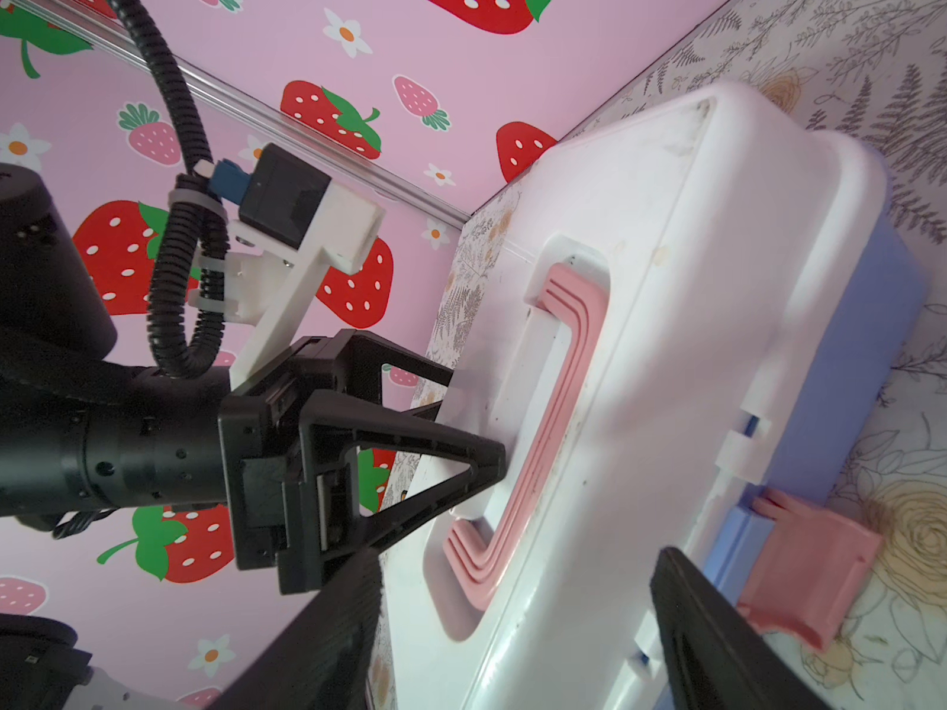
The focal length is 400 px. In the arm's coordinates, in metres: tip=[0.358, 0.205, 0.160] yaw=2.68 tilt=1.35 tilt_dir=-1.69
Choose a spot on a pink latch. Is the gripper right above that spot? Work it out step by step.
Pink latch: at (809, 572)
Spot straight below the gripper: (790, 618)
Gap right in the picture ≈ 0.013 m
Gap up in the picture ≈ 0.012 m
Picture right, in the arm's axes = (cos(yaw), sin(yaw)) = (cos(2.68), sin(2.68)) = (-0.895, 0.445)
Picture up, in the arm's axes = (-sin(yaw), cos(yaw)) = (-0.445, -0.895)
Move = gap right × picture right + gap up × picture up = 0.013 × (-0.895, 0.445) + 0.012 × (-0.445, -0.895) = (-0.017, -0.005) m
New position = tip + move = (0.358, 0.205) + (-0.017, -0.005) = (0.341, 0.200) m
Distance to move = √((-0.017)² + (-0.005)²) = 0.018 m
Lined up (within 0.02 m)? 0.018 < 0.02, so yes
